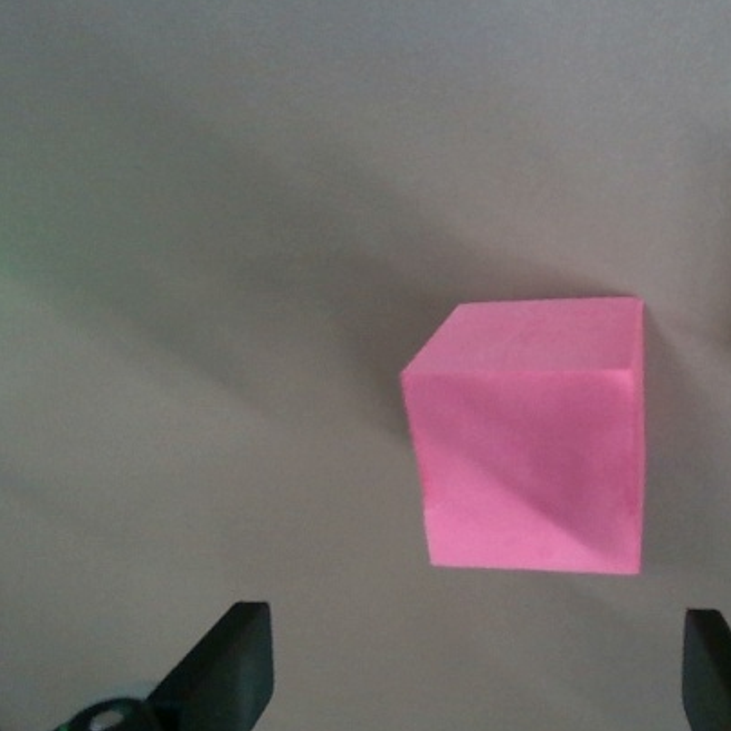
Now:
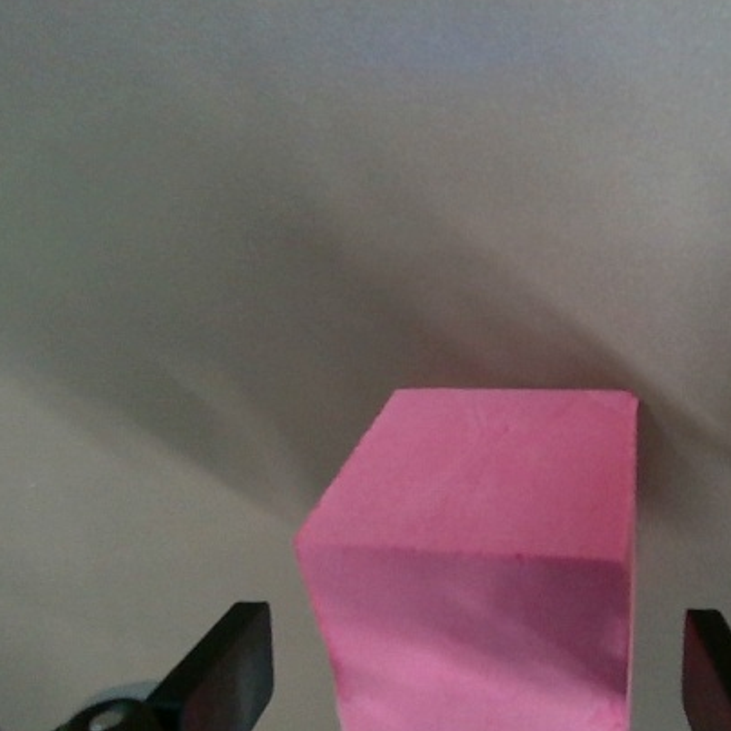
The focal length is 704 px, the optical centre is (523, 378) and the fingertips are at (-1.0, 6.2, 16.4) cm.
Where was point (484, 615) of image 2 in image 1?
[535, 426]
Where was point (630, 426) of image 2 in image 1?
[637, 312]
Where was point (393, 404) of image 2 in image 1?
[458, 311]
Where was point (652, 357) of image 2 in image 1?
[651, 270]
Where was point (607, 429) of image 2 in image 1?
[619, 314]
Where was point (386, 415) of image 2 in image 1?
[454, 316]
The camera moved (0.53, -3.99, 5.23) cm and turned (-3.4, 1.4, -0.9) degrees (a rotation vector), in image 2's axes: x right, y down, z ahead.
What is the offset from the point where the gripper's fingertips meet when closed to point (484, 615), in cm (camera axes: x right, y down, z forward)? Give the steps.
In image 1: (535, 426)
Lens distortion: small
Corrected for the turn = (535, 426) rotated by (3.4, -1.4, 0.9) degrees = (517, 384)
Shift in y = 384 - 615 = -231 px
Pixels from centre = 384 - 378 = 6 px
Depth = (focal length * move down - pixels from centre * move ahead) / shift = (704 * (-3.99) - 6 * 5.23) / (-231) = (-2808.96 - 31.38) / (-231) = -2840.34 / (-231) = 12.3 cm
Right of the camera = (x - centre x) * depth / focal length = (484 - 523) * 12.3 / 704 = -0.7 cm
Down from the camera = (y - centre y) * depth / focal length = (615 - 378) * 12.3 / 704 = 4.1 cm
Offset = (right, down, depth) - fingertips = (-0.7, 4.1, 12.3) - (-1.0, 6.2, 16.4) = (0.3, -2.1, -4.1) cm
Would the fingertips close on that exact spot? no
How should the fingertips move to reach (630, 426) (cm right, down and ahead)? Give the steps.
In image 1: (637, 312)
Lens distortion: small
Corrected for the turn = (637, 312) rotated by (3.4, -1.4, 0.9) degrees = (622, 272)
Shift in y = 272 - 426 = -154 px
Pixels from centre = 272 - 378 = -106 px
Depth = (focal length * move down - pixels from centre * move ahead) / shift = (704 * (-3.99) - (-106) * 5.23) / (-154) = (-2808.96 - (-554.38)) / (-154) = -2254.58 / (-154) = 14.6 cm
Right of the camera = (x - centre x) * depth / focal length = (630 - 523) * 14.6 / 704 = 2.2 cm
Down from the camera = (y - centre y) * depth / focal length = (426 - 378) * 14.6 / 704 = 1.0 cm
Offset = (right, down, depth) - fingertips = (2.2, 1.0, 14.6) - (-1.0, 6.2, 16.4) = (3.2, -5.2, -1.8) cm
Would the fingertips close on that exact spot? no
